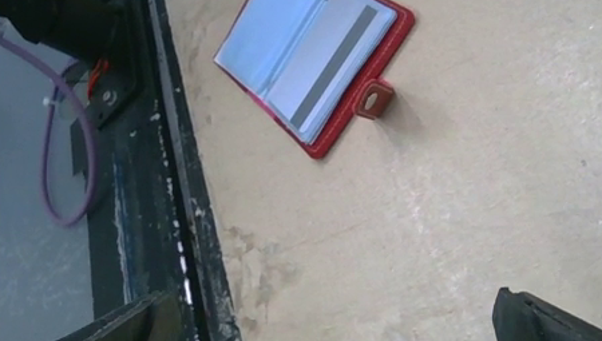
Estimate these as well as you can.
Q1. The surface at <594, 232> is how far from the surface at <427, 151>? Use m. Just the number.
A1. 0.097

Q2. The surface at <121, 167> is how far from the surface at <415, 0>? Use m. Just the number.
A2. 0.302

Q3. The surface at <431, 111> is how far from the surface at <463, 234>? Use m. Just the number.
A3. 0.071

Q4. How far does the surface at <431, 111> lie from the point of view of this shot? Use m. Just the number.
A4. 0.309

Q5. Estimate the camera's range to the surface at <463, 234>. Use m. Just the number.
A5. 0.276

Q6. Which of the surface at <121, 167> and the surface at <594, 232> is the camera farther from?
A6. surface at <121, 167>

